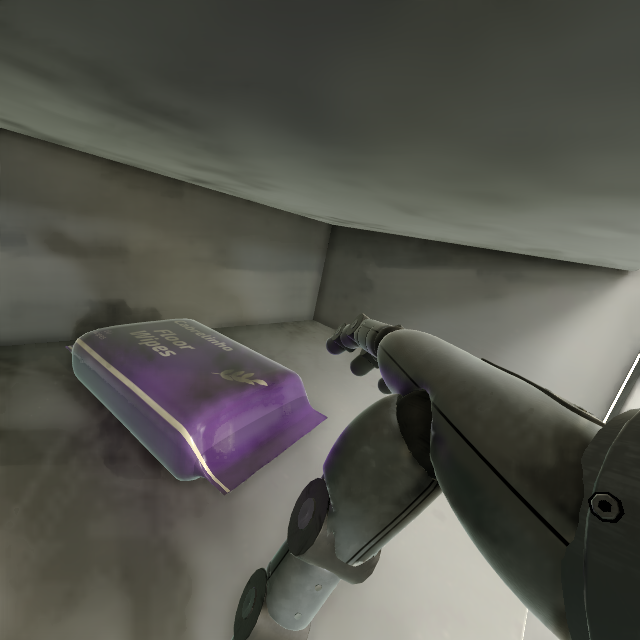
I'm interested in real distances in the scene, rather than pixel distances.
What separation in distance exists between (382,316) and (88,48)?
450mm

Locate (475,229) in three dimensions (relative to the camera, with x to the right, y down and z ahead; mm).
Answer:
(128, -75, 238)

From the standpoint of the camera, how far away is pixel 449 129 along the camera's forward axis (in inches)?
3.04

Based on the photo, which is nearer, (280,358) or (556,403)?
(556,403)

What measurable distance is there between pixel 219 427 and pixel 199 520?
4.8 cm

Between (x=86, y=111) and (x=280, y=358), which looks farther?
(x=280, y=358)

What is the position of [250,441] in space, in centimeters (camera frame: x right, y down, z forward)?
(-4.4, 7.7, 18.2)

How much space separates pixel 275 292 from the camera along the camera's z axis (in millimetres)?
501

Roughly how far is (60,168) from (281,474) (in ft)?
1.092

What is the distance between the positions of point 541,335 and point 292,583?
0.382 m

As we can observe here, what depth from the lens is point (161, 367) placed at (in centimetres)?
19.8

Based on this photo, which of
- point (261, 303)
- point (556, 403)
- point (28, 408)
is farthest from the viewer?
point (261, 303)

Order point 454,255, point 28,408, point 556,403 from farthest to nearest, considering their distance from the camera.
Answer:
point 454,255, point 28,408, point 556,403

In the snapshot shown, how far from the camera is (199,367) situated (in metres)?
0.206

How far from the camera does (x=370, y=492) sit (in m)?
0.078

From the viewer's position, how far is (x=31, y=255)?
0.271m

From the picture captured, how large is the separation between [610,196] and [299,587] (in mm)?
164

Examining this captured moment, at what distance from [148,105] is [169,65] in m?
0.044

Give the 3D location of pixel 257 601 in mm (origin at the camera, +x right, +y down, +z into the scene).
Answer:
(-20, 89, 91)

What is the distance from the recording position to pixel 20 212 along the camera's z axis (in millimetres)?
257

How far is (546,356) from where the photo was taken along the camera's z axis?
0.344 m

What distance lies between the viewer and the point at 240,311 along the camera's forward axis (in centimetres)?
46.1

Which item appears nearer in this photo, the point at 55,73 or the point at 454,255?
the point at 55,73
